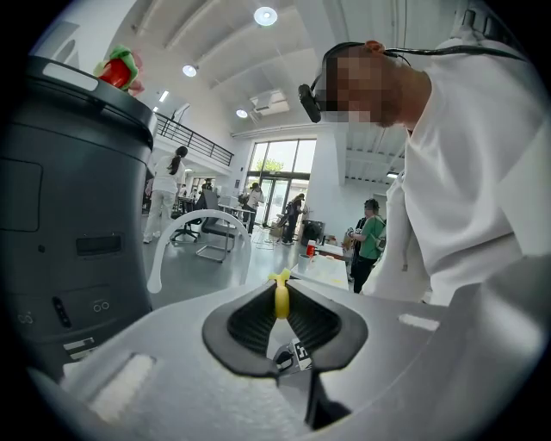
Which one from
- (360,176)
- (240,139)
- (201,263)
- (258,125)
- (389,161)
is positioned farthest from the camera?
(240,139)

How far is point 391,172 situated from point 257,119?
220.46 inches

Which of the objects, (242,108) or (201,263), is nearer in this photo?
(201,263)

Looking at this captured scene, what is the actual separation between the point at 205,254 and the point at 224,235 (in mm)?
469

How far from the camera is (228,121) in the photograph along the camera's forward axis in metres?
5.303

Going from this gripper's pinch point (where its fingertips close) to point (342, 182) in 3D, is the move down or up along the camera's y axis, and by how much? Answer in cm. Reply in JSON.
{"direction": "up", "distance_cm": 130.2}

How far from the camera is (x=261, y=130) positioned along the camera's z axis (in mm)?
5217

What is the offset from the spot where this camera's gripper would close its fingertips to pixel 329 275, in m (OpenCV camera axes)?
(0.385, 0.387, 0.818)

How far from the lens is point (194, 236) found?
222.6 cm

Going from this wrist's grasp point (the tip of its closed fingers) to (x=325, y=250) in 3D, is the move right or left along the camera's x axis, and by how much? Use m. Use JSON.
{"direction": "right", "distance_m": 0.712}

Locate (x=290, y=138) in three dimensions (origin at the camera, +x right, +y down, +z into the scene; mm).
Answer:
(533, -3495, 5191)

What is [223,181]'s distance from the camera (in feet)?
20.446

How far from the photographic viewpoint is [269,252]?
8.938 feet

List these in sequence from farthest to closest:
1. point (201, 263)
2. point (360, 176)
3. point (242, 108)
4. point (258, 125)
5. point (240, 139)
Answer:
point (240, 139) → point (258, 125) → point (242, 108) → point (360, 176) → point (201, 263)

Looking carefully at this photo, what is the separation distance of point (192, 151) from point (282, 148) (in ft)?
12.593

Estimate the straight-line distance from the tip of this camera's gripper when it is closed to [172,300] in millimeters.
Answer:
1309

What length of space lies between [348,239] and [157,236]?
15.738 feet

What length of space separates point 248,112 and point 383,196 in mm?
6365

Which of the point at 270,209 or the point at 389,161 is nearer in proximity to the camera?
the point at 389,161

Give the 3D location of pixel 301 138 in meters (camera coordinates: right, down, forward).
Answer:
(0.990, -3.392, 5.008)

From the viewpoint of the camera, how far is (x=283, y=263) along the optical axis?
226.1cm

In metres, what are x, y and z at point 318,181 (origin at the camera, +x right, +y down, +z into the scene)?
(1.507, -1.372, 4.652)

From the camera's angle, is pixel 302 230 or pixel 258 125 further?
pixel 258 125

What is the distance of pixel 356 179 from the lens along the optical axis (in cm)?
415.0

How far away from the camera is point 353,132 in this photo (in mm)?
1996

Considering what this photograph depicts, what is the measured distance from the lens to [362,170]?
11.283 ft

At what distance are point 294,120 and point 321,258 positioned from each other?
5381mm
